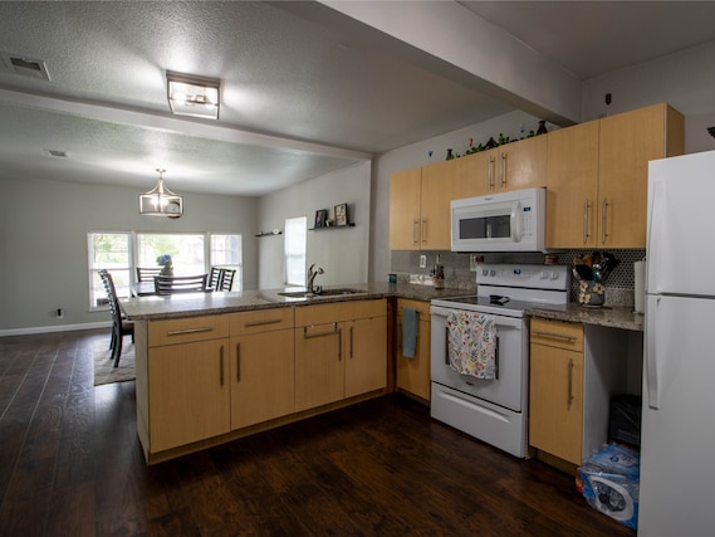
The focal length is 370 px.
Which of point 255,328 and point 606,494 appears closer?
point 606,494

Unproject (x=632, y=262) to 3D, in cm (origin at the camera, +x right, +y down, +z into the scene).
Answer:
(169, -4, 224)

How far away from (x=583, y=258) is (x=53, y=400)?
14.1 feet

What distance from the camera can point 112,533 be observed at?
168cm

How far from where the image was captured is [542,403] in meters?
2.11

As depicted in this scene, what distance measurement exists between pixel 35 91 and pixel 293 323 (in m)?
2.55

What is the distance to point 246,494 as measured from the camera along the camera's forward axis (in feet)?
6.39

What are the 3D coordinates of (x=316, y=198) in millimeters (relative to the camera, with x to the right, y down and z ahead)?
(-629, -1080, 5761)

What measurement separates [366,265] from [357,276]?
0.83ft

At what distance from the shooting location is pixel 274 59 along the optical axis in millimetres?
2360

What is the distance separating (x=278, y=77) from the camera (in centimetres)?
259

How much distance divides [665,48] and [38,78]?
159 inches

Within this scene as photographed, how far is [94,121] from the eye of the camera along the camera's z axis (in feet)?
11.0

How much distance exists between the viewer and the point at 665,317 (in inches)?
59.4

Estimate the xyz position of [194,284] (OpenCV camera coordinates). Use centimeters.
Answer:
(-208, 21, 486)

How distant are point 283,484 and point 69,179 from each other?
6.26 metres

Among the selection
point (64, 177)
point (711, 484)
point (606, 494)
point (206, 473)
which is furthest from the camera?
point (64, 177)

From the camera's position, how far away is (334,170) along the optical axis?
5.26 meters

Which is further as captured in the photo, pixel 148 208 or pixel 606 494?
pixel 148 208

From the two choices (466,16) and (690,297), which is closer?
(690,297)

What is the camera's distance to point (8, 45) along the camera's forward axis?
7.29 feet

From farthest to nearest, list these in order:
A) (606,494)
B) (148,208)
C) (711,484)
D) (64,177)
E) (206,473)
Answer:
(64,177)
(148,208)
(206,473)
(606,494)
(711,484)

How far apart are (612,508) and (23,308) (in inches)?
304
